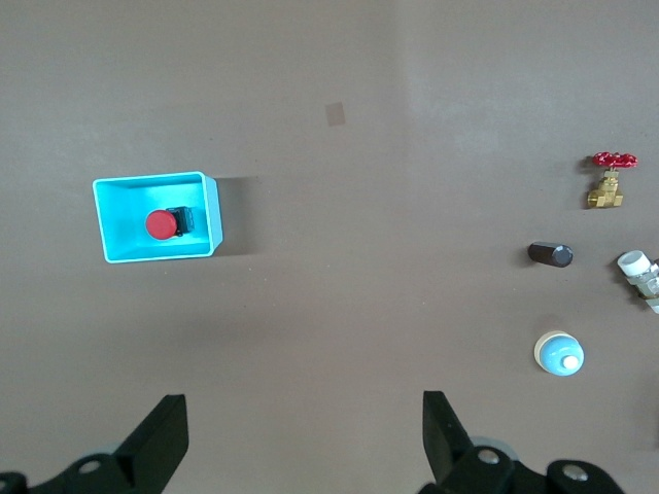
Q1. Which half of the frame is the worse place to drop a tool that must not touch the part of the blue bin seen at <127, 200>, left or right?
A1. left

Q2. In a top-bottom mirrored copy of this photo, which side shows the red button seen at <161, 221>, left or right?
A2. left

